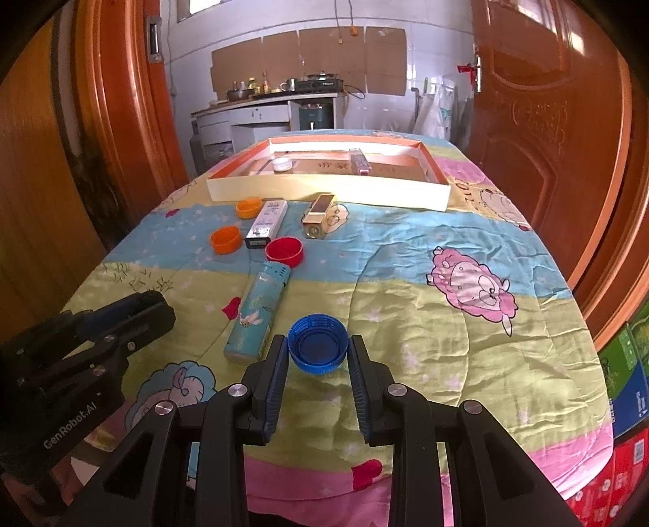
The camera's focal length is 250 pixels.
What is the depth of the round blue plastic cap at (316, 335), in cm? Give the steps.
Real size ≈ 3.1 cm
Edge pixels: (311, 314), (326, 374)
Apparent size = sqrt((326 - 311)^2 + (374 - 314)^2) = 62 px
Depth = focal length * real size / apparent size = 250 * 3.1 / 62 = 12.5 cm
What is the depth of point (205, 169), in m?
2.015
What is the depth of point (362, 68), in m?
1.510
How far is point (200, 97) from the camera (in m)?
1.870
